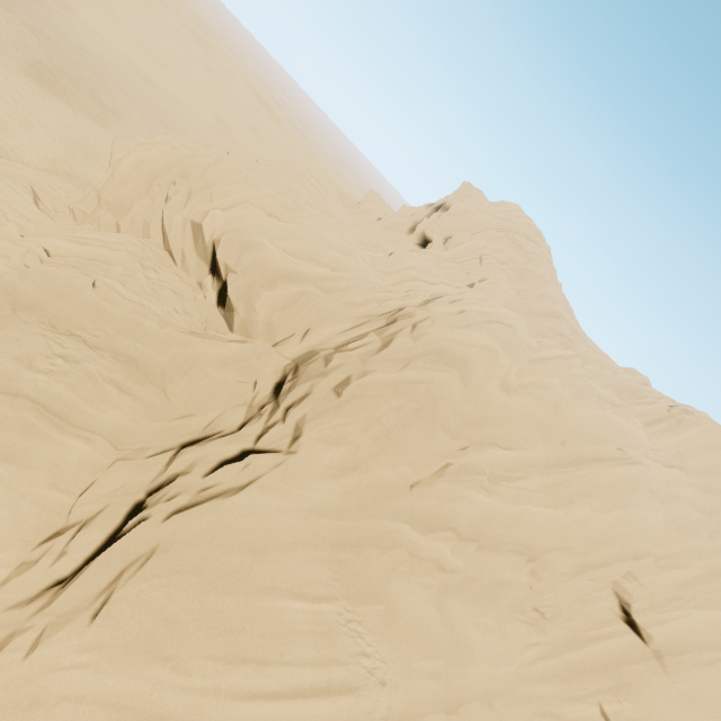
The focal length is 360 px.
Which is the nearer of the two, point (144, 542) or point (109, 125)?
point (144, 542)

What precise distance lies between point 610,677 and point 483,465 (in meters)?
9.64

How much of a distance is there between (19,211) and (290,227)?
12.2 meters

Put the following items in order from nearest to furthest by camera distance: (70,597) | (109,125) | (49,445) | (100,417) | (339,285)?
(70,597), (49,445), (100,417), (339,285), (109,125)

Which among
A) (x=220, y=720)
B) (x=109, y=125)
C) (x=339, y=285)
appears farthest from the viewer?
(x=109, y=125)

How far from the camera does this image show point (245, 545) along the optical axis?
8430 millimetres

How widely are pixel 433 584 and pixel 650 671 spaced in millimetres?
9908

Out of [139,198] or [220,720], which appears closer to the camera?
[220,720]

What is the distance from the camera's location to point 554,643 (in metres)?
13.3

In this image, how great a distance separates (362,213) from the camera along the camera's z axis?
2844 centimetres

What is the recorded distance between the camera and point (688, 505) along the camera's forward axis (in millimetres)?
14109

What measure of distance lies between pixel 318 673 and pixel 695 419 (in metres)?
19.3

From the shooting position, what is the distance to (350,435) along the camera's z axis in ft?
31.9

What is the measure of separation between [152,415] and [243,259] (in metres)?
6.45

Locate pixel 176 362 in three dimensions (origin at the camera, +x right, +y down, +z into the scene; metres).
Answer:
(-6.59, 0.06, 12.89)

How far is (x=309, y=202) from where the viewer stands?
1628 cm

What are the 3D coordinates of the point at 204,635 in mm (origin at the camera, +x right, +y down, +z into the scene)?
(-3238, 5716, 7480)

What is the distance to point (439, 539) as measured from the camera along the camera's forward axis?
10.2m

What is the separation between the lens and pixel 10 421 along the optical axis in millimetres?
9383

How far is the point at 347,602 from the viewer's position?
8969 mm

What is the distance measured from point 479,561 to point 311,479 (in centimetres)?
597

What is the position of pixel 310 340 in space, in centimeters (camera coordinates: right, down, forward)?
(-184, -72, 1323)

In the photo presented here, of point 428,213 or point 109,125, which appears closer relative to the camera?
point 428,213
